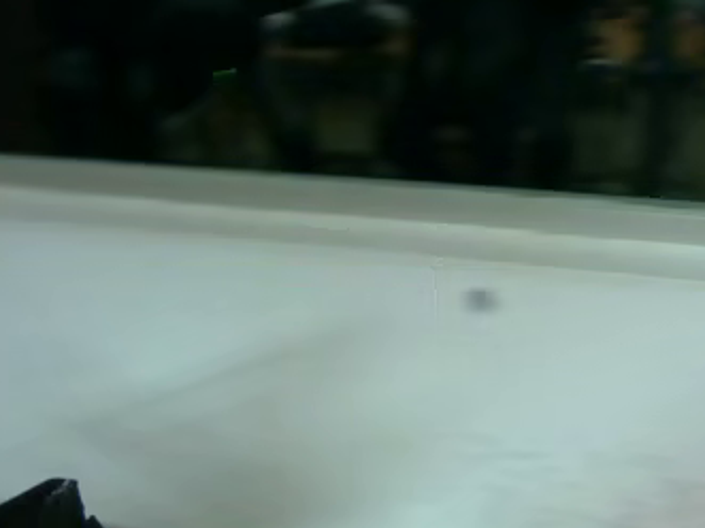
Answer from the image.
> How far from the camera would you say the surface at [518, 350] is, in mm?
473
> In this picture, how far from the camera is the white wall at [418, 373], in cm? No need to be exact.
51
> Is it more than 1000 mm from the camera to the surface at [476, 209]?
no
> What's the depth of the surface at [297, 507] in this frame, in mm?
633
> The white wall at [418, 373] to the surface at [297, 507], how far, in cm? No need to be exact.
21
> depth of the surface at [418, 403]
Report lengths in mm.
526
